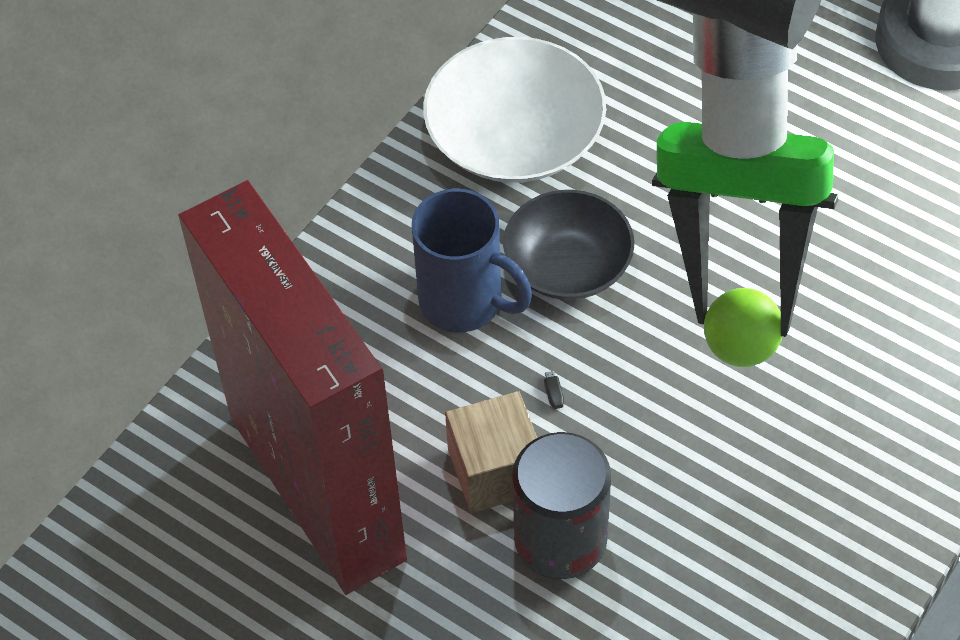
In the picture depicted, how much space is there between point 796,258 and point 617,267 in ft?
1.11

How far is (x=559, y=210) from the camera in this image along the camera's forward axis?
1732mm

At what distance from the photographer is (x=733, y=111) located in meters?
1.31

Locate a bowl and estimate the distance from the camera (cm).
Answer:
(514, 109), 181.2 cm

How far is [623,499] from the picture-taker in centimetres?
159.4

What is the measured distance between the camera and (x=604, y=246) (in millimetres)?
1723

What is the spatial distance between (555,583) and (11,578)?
1.412 feet

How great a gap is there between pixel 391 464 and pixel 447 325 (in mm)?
266

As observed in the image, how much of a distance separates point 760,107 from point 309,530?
0.51m

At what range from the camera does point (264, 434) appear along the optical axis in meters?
1.53

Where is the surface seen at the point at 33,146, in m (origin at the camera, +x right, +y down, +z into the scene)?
(-0.628, -0.244, 2.789)

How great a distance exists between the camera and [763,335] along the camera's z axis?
1.41 metres

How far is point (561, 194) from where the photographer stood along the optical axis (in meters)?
1.72

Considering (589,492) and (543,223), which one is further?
(543,223)

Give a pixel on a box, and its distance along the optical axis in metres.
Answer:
(298, 384), 1.323 metres

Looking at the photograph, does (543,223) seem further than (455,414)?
Yes

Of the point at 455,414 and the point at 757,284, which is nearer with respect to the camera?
the point at 455,414

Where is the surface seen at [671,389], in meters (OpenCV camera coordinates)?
(0.159, 0.058, 1.649)

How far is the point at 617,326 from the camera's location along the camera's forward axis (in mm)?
1685
